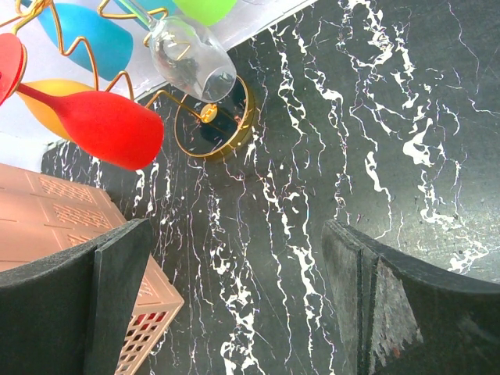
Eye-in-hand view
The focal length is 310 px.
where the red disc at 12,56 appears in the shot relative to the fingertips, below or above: above
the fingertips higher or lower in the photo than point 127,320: higher
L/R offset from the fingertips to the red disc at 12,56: 17.6 centimeters to the left
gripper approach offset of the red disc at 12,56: 15.3 centimeters
